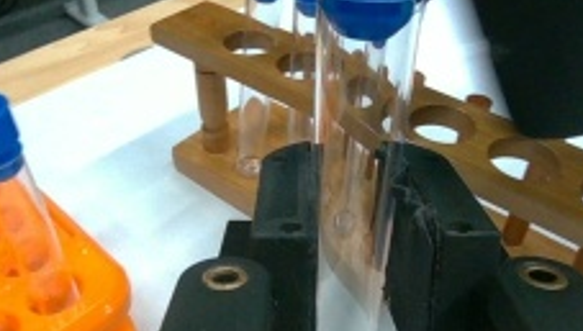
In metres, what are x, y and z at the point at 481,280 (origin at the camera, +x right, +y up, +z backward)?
(0.026, -0.016, -0.075)

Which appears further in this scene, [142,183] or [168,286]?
[142,183]

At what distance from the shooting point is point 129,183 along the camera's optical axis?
29.5 cm

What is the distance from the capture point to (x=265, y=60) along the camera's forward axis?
0.223 meters

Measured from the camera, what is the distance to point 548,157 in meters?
0.180

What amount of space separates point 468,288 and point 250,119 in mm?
195

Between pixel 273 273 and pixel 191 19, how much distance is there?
19.7 cm

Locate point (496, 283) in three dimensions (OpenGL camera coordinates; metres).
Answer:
(0.026, -0.015, -0.071)

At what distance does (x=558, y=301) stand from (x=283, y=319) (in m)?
0.037

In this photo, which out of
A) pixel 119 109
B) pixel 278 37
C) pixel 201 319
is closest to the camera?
pixel 201 319

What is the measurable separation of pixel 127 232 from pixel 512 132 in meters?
0.179

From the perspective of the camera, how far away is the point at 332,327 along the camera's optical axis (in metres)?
0.090

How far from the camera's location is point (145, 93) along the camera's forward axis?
361 mm

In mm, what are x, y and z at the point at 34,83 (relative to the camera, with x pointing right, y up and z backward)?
(-188, 60, -410)

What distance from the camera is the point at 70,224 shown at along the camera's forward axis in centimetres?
20.6

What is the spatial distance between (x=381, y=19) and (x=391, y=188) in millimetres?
26

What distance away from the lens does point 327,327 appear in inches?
3.56

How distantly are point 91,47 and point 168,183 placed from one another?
20.9cm

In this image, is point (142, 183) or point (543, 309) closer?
point (543, 309)

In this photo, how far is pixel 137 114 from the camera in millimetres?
344

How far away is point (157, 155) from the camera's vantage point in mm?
314

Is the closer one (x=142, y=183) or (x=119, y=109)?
(x=142, y=183)

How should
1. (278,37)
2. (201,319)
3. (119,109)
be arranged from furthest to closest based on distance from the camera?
(119,109), (278,37), (201,319)
